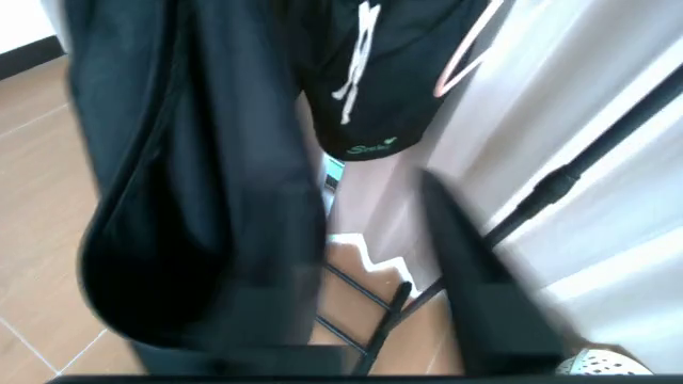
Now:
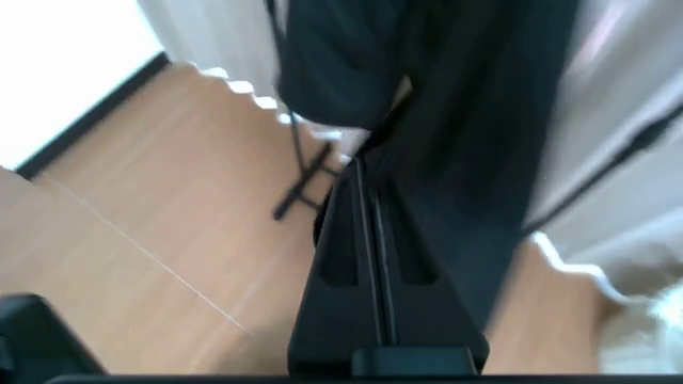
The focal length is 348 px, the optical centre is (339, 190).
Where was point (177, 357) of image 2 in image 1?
out of view
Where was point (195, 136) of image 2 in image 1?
[78, 135]
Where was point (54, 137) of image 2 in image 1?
out of view
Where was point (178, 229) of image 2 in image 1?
[20, 245]
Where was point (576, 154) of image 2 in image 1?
[486, 206]
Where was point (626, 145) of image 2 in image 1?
[534, 193]
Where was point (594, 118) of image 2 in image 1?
[504, 170]
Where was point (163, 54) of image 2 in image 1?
[60, 39]
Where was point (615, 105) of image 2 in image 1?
[523, 157]
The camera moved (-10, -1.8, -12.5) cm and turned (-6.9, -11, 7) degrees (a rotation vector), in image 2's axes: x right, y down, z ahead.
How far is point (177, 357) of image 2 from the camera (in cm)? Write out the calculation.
Match in image 1: out of view, so can't triangulate
Estimated depth: about 110.4 cm
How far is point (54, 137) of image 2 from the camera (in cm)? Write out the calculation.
Match in image 1: out of view, so can't triangulate
Estimated depth: about 145.4 cm
